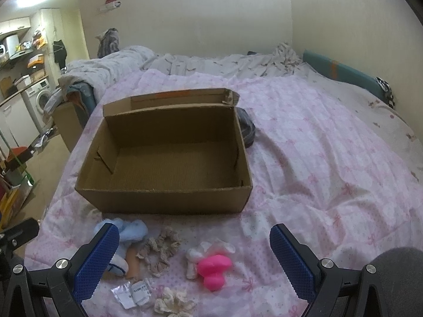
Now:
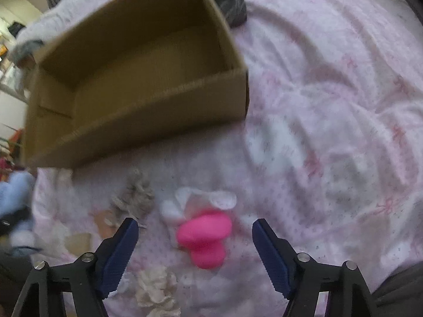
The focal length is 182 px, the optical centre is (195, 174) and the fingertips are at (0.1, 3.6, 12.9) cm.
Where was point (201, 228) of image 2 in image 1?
[217, 259]
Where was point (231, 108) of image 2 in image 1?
[235, 206]
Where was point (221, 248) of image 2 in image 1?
[223, 277]
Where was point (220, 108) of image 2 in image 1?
[228, 205]
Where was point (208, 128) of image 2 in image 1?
[218, 214]
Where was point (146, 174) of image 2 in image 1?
[177, 231]
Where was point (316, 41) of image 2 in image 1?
[294, 166]
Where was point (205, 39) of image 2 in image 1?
[222, 153]
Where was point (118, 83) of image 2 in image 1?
[158, 165]
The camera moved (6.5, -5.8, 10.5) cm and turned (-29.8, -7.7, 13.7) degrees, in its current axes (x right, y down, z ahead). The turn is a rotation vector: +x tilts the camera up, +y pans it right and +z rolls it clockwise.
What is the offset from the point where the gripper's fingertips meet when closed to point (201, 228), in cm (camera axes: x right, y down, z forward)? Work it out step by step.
Match in image 1: (217, 259)
Lens distortion: too large to triangulate
Depth by eye ≈ 12.3 cm
Right of the camera ≈ 0.4 cm
Down from the camera ≈ 3.8 cm
From the fingertips = (right, down, depth) - fingertips = (0.4, 3.8, 12.3) - (0.1, 3.6, 12.9) = (0.3, 0.2, -0.6) cm
Between the fingers? yes
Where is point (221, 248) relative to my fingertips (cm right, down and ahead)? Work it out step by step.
Match in image 1: (223, 277)
Lens distortion: too large to triangulate
Depth by eye ≈ 13.4 cm
Right of the camera ≈ 2.0 cm
Down from the camera ≈ 5.9 cm
From the fingertips = (right, down, depth) - fingertips = (2.0, 5.9, 13.4) - (0.1, 3.6, 12.9) = (1.9, 2.3, 0.5) cm
Between the fingers? no
